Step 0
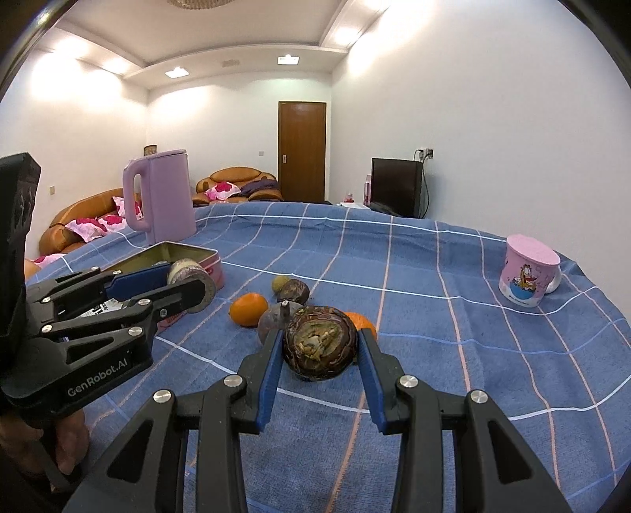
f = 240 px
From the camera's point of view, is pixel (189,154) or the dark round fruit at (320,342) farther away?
pixel (189,154)
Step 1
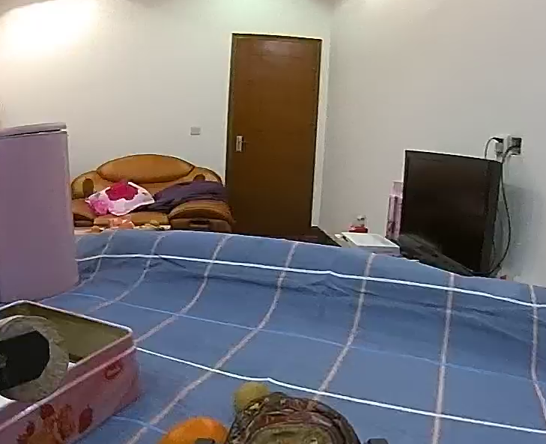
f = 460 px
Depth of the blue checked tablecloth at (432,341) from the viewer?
0.40 metres
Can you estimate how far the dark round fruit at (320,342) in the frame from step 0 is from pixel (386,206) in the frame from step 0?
1.98 metres
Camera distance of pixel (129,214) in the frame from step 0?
0.39 metres
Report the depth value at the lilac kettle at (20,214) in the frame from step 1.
0.49 metres
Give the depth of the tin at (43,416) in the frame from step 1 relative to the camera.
0.22 metres
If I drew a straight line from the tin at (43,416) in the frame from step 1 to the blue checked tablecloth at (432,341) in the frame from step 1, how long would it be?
0.34 metres
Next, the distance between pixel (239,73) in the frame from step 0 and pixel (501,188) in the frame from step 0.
4.52 metres
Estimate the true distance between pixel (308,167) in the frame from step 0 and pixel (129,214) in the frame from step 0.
4.18 metres
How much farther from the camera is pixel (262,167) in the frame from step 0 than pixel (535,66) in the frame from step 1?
2.54 metres
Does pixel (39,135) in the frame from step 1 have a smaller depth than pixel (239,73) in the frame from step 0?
yes
